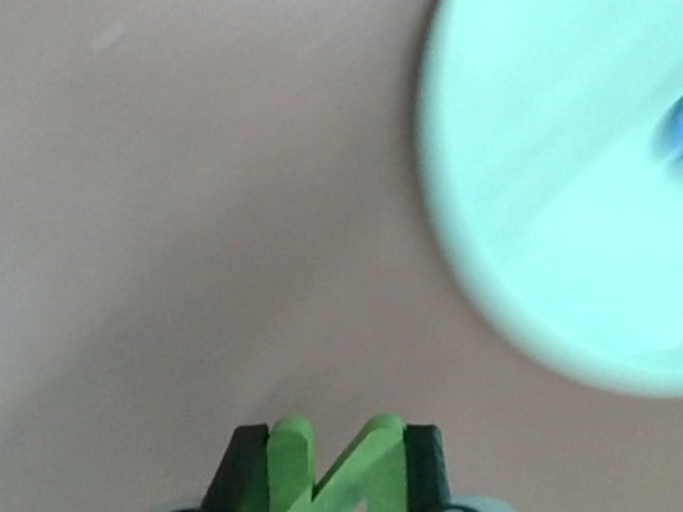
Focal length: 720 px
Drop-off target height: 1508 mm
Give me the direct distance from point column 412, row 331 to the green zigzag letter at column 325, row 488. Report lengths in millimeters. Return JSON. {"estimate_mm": 112}
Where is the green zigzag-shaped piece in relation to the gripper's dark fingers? Between them
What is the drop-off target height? The drop-off target height is 1508 mm.
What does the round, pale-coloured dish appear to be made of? Smooth plastic
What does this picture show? A gripper holds a green zigzag-shaped piece above a plain brownish-grey surface, near a mint green plate with a small blue object on it.
